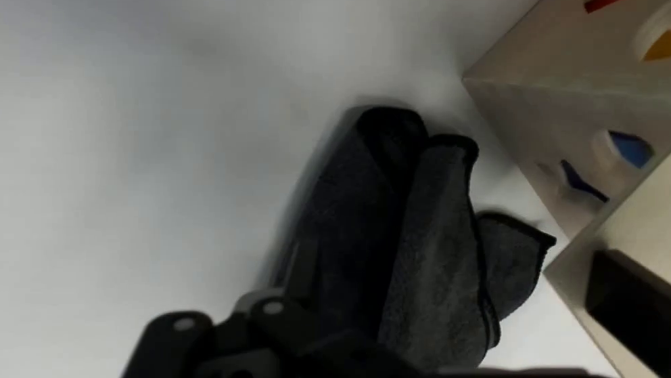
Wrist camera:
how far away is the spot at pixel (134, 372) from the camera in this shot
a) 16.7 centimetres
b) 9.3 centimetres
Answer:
b)
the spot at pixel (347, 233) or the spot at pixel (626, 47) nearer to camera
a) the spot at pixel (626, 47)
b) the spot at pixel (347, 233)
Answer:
a)
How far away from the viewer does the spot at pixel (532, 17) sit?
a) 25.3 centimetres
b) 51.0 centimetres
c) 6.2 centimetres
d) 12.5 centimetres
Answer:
a)
